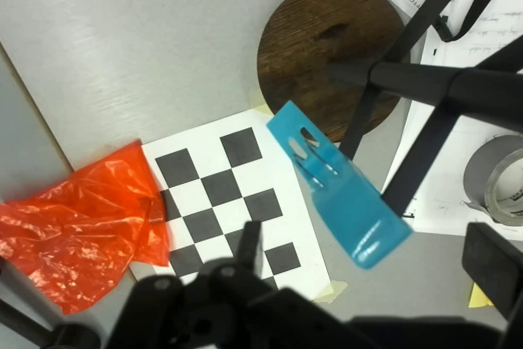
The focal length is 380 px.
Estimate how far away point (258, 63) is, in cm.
39.6
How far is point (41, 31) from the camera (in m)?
0.384
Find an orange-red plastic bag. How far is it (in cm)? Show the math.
Location: (70, 233)
Edges: (16, 267), (161, 202)
Apparent span = √((161 − 16)² + (267 − 202)²) = 159 px
True span ≈ 18.2 cm
Depth = focal length × true span ÷ apparent span = 380 × 18.2 ÷ 159 = 43.5 cm
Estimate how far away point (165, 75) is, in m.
0.410
